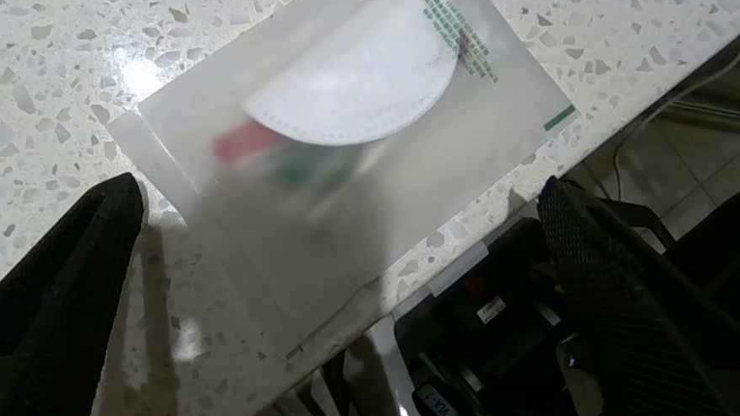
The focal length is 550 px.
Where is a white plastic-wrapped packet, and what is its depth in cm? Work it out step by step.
Position in the image: (340, 129)
Edge pixels: (203, 236), (495, 10)
Size in the image = √((495 - 203)² + (236 - 10)²) = 369 px
True size ≈ 9.7 cm
Depth = focal length × true size / size in the image = 550 × 9.7 / 369 = 14.5 cm
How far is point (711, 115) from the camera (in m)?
1.025
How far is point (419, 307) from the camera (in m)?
0.747
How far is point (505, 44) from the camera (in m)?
0.145
